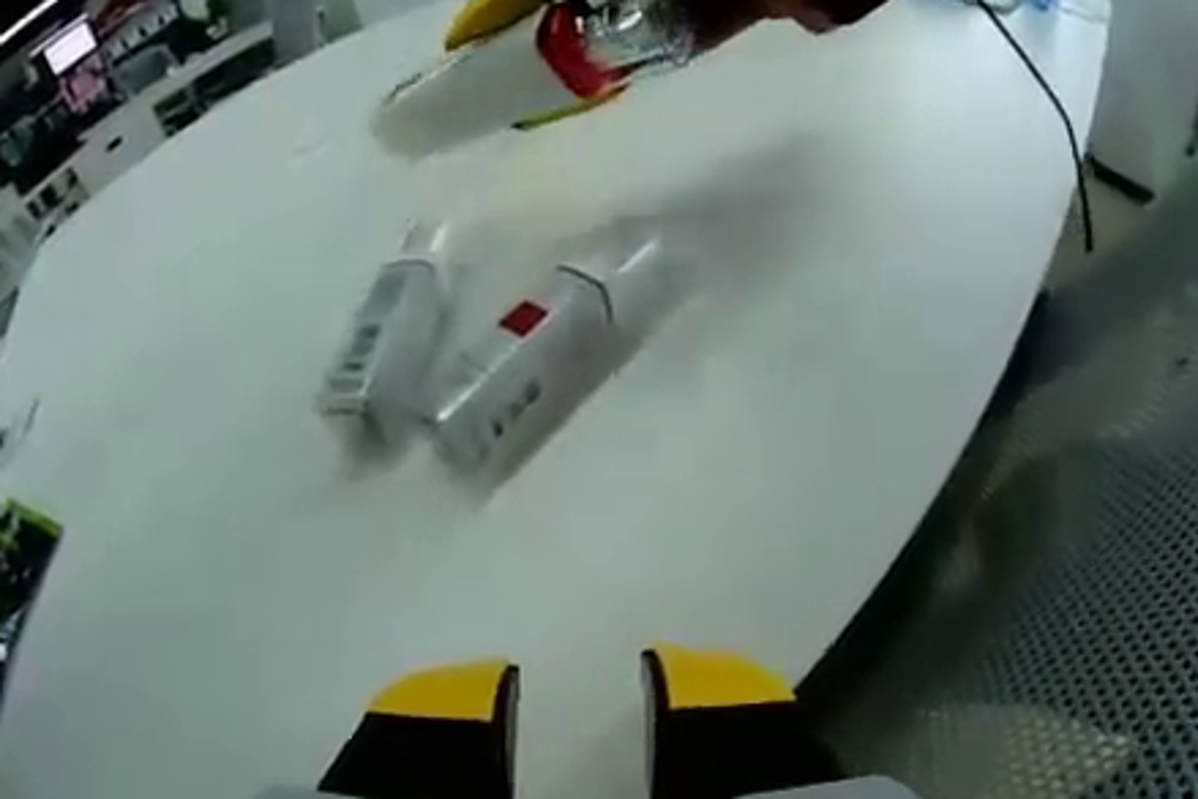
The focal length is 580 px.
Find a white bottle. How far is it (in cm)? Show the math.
Location: (555, 342)
Edge pixels: (511, 305), (587, 388)
Apparent size = √((587 − 511)² + (388 − 305)²) = 113 px
Actual size ≈ 4.2 cm
Depth = focal length × actual size ÷ apparent size = 580 × 4.2 ÷ 113 = 21.6 cm
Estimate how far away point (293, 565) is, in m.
0.189
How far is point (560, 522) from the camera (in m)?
0.184
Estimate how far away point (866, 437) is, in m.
0.181
